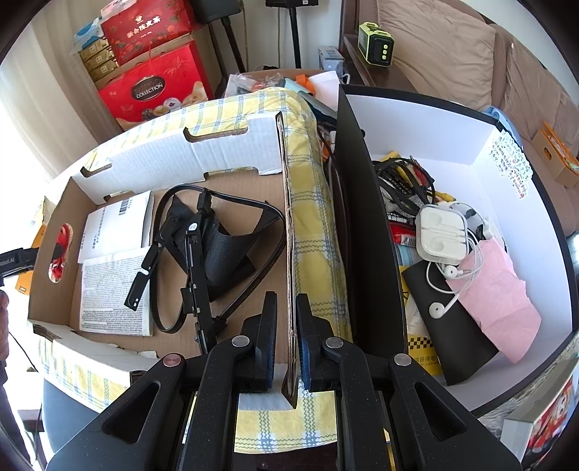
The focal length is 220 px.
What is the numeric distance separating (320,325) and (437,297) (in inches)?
6.30

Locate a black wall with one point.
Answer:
[366, 225]

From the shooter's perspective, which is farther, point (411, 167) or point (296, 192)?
point (411, 167)

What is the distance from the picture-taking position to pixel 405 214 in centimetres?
22.7

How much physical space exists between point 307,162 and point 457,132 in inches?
10.20

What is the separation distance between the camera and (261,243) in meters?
0.165

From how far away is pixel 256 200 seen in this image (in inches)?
7.16

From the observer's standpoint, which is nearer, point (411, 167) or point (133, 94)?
point (411, 167)

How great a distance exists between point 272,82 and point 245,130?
0.534 meters

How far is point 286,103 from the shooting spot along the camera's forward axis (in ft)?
0.820

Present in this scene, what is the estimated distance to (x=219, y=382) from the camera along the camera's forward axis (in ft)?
0.183

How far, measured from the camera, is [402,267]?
0.211 meters

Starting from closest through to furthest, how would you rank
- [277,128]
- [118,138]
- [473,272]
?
1. [277,128]
2. [473,272]
3. [118,138]

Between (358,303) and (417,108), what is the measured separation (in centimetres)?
25.6

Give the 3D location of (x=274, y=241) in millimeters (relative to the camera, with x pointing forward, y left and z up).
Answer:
(164, 7, -1)

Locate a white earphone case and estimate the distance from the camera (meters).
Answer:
(442, 232), 0.186 meters

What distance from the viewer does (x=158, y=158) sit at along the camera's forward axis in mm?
167

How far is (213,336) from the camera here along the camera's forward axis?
0.408 ft

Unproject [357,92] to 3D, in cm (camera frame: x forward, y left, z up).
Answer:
(21.3, -8.8, 17.7)
